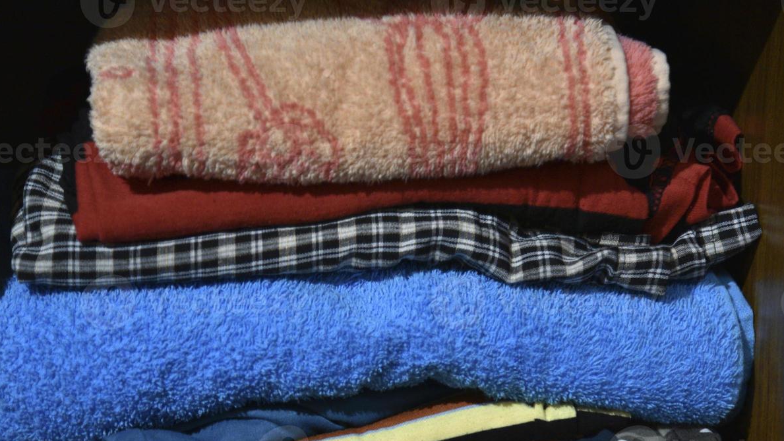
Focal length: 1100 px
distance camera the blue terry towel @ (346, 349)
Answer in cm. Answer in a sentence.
Looking through the camera, the blue terry towel @ (346, 349) is about 52.4 centimetres away.

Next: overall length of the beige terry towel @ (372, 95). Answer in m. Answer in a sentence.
The true length of the beige terry towel @ (372, 95), not its pixel size, is 0.265 metres.

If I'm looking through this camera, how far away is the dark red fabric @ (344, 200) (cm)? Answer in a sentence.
The distance from the camera to the dark red fabric @ (344, 200) is 52.0 centimetres.

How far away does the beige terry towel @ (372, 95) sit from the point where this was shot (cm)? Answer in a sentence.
The range from the camera to the beige terry towel @ (372, 95) is 50.0 centimetres.

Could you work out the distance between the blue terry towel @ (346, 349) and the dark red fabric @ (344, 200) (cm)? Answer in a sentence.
A straight line from the blue terry towel @ (346, 349) to the dark red fabric @ (344, 200) would be 7.1 centimetres long.

